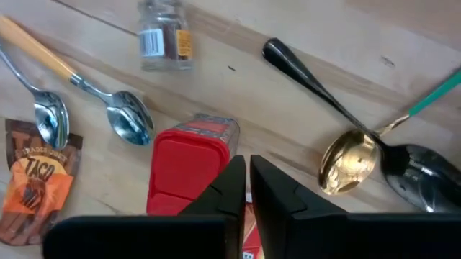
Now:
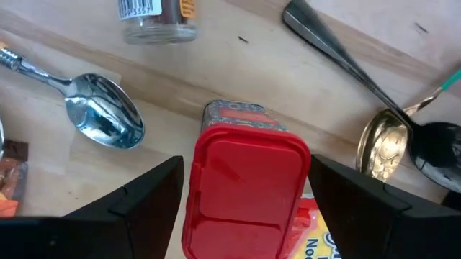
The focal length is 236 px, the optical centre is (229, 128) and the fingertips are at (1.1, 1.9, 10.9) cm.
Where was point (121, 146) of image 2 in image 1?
[137, 142]
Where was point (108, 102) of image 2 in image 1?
[132, 111]
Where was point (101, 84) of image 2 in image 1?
[128, 98]
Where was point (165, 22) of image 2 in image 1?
[170, 58]
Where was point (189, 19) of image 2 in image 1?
[187, 56]
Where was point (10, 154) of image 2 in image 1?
[71, 143]
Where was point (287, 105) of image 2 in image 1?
[268, 121]
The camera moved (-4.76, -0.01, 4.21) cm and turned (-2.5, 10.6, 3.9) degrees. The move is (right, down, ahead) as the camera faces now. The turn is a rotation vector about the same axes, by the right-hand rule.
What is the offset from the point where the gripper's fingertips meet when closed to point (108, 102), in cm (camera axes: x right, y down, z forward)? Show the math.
Match in image 1: (132, 111)
Lens distortion: small
Corrected for the turn = (132, 111) rotated by (2.5, -10.6, -3.9) degrees = (74, 107)
Parallax in x = 74 − 108 = -34 px
Pixels from centre = 74 − 229 = -155 px
Depth = (focal length × move right − pixels from centre × move ahead) ÷ parallax = (236 × (-4.76) − (-155) × 4.21) ÷ (-34) = (-1123.36 − (-652.55)) ÷ (-34) = -470.81 ÷ (-34) = 13.8 cm
Right of the camera = (x − centre x) × depth ÷ focal length = (108 − 229) × 13.8 ÷ 236 = -7.1 cm
Down from the camera = (y − centre y) × depth ÷ focal length = (102 − 128) × 13.8 ÷ 236 = -1.5 cm
Offset = (right, down, depth) − fingertips = (-7.1, -1.5, 13.8) − (1.1, 1.9, 10.9) = (-8.2, -3.4, 2.9) cm
Would closing now pinch that exact spot? no
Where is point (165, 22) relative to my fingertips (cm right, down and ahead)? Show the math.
Match in image 1: (170, 58)
Lens distortion: small
Corrected for the turn = (170, 58) rotated by (2.5, -10.6, -3.9) degrees = (114, 47)
Parallax in x = 114 − 165 = -51 px
Pixels from centre = 114 − 229 = -115 px
Depth = (focal length × move right − pixels from centre × move ahead) ÷ parallax = (236 × (-4.76) − (-115) × 4.21) ÷ (-51) = (-1123.36 − (-484.15)) ÷ (-51) = -639.21 ÷ (-51) = 12.5 cm
Right of the camera = (x − centre x) × depth ÷ focal length = (165 − 229) × 12.5 ÷ 236 = -3.4 cm
Down from the camera = (y − centre y) × depth ÷ focal length = (22 − 128) × 12.5 ÷ 236 = -5.6 cm
Offset = (right, down, depth) − fingertips = (-3.4, -5.6, 12.5) − (1.1, 1.9, 10.9) = (-4.5, -7.5, 1.6) cm
Would closing now pinch that exact spot? no
